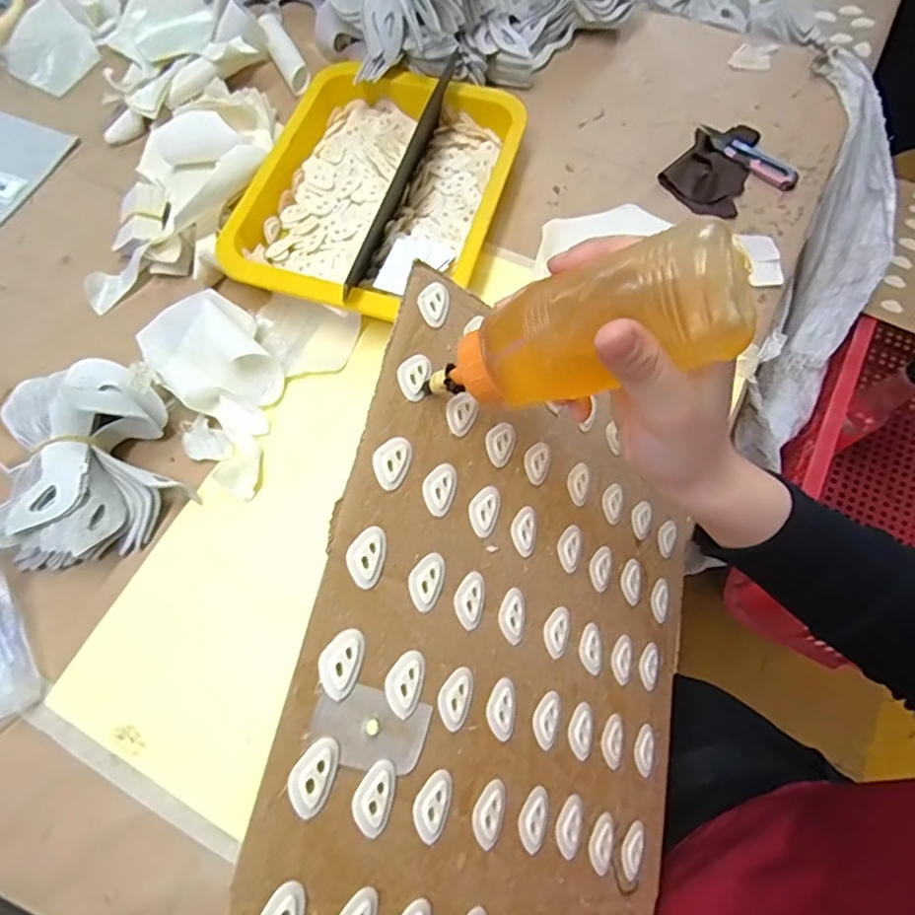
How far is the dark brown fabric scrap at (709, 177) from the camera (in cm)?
51.1
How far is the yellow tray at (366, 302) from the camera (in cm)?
48.4
